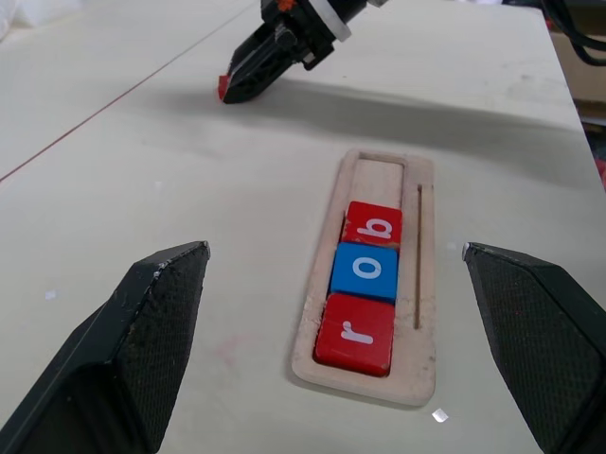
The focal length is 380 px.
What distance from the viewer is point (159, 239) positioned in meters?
0.202

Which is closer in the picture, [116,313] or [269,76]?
[116,313]

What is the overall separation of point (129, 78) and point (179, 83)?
49mm

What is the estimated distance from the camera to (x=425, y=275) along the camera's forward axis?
0.189 m

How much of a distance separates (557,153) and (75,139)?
0.360 metres

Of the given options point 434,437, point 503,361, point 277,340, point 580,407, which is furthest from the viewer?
point 277,340

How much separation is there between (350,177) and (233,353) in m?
0.137

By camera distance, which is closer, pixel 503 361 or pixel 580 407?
pixel 580 407

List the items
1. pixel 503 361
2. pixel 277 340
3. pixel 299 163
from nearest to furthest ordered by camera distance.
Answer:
pixel 503 361 < pixel 277 340 < pixel 299 163

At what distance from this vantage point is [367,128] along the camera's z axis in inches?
11.47

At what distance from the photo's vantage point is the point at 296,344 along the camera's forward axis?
161mm

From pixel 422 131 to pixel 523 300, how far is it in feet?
0.779

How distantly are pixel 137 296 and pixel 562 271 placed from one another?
8.4 centimetres

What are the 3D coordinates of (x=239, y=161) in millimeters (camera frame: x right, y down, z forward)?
(-43, -48, 255)

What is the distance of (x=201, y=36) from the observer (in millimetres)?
418

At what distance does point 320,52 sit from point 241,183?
13.0cm

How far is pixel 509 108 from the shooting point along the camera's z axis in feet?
1.081

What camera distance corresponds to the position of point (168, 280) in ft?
0.251

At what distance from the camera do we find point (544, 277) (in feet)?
0.241

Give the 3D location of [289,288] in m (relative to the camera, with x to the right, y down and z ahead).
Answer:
(-0.006, 0.029, 0.184)

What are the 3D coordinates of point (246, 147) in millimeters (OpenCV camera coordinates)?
(-39, -61, 267)

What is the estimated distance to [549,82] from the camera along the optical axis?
0.370m

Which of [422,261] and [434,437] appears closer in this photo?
[434,437]
